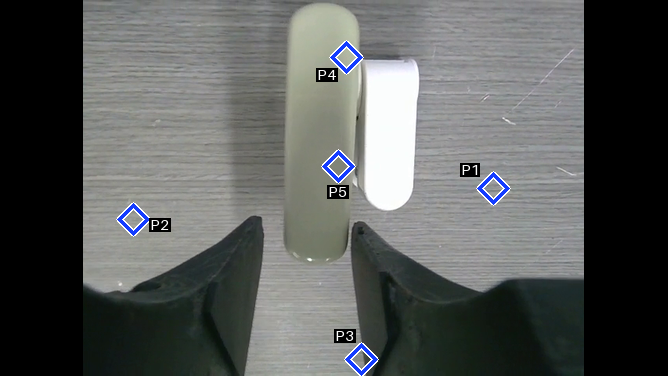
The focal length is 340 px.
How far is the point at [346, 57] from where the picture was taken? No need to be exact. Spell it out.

Thirteen centimetres.

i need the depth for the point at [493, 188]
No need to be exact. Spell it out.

Twenty centimetres.

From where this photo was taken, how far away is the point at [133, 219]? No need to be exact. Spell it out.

Eighteen centimetres.

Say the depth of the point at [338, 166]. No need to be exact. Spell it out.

Fourteen centimetres.

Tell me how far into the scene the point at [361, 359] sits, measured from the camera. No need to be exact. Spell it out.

Twenty-three centimetres.

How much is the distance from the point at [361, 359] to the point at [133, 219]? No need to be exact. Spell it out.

Seventeen centimetres.

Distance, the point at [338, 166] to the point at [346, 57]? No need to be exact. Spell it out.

Four centimetres.

